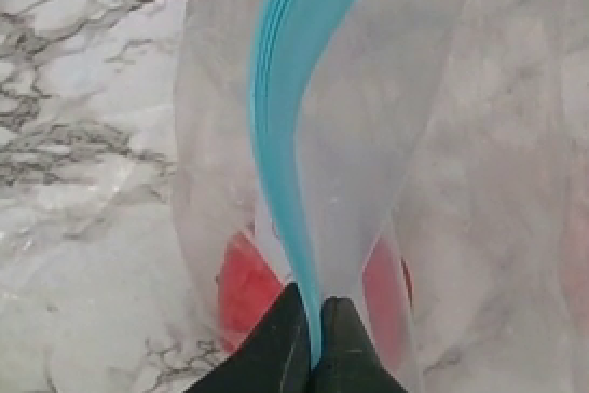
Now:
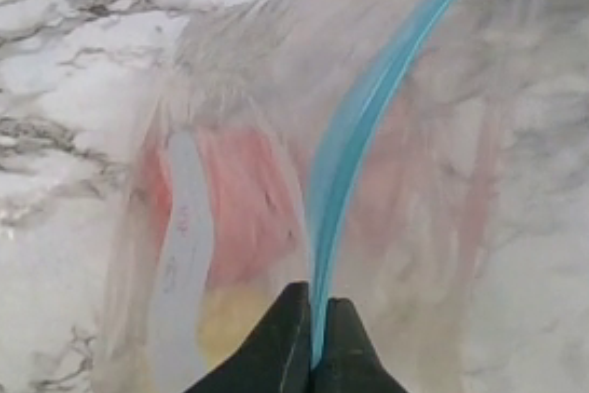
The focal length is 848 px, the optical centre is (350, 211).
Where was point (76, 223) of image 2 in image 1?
[140, 231]
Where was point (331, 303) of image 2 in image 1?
on the gripper
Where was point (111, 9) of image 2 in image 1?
out of view
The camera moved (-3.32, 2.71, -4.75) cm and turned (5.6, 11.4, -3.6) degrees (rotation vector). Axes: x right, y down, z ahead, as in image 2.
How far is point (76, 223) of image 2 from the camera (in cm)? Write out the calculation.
In image 1: (140, 231)
Lens distortion: small
With the camera's turn undone = (140, 231) rotated by (-5.6, -11.4, 3.6) degrees = (-57, 299)
Disparity in x = -57 − 76 = -133 px
Pixels from centre = -57 − 350 = -407 px
Depth = (focal length × move right − pixels from centre × move ahead) ÷ disparity = (848 × (-3.32) − (-407) × (-4.75)) ÷ (-133) = (-2815.36 − 1933.25) ÷ (-133) = -4748.61 ÷ (-133) = 35.7 cm
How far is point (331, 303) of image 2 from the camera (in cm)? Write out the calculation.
In image 1: it moves with the camera, so can't triangulate
Estimated depth ≈ 13.5 cm
